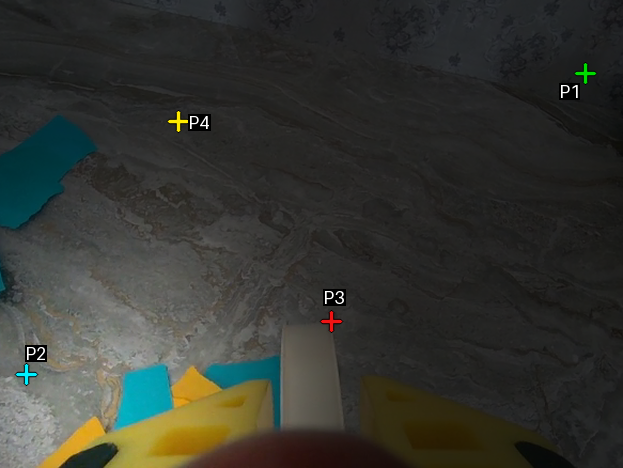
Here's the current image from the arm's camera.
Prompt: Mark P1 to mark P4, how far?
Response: about 38.6 cm

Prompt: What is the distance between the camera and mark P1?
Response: about 40.6 cm

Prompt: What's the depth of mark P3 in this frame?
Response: about 26.7 cm

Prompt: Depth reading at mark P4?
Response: about 33.7 cm

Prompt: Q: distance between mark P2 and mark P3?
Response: about 17.6 cm

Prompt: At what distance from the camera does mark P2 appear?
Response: about 22.5 cm

